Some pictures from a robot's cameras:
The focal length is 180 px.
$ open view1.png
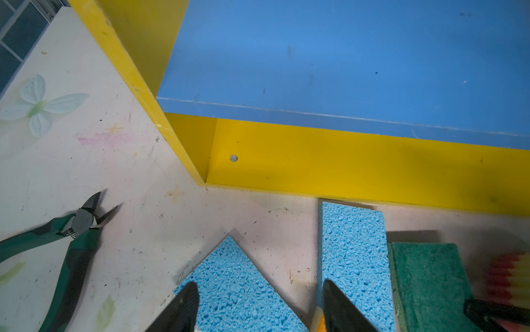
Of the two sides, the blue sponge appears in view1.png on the right.
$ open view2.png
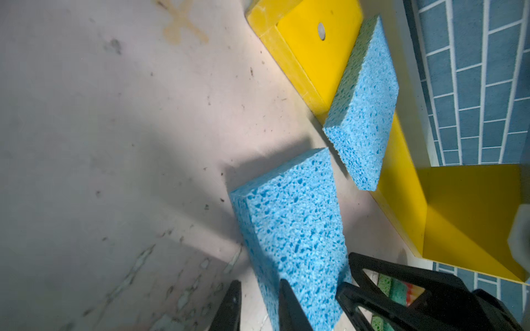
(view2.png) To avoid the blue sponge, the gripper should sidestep left.
